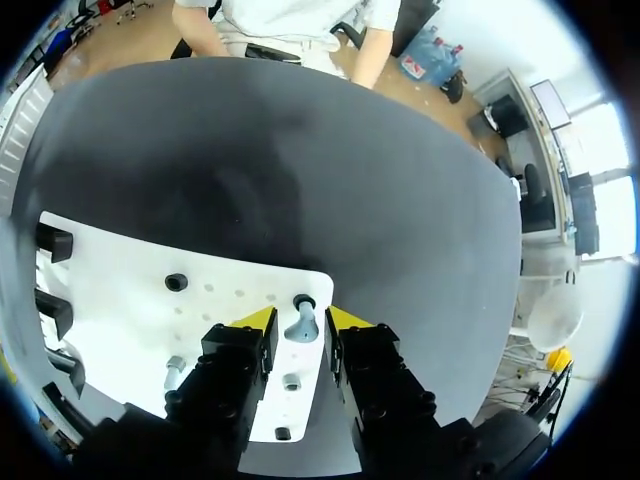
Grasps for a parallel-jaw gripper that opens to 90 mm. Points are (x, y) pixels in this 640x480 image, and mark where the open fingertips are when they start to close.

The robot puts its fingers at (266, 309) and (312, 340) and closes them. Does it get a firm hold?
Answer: Yes

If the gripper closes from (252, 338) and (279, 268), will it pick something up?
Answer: No

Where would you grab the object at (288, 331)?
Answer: [[275, 298], [321, 327]]

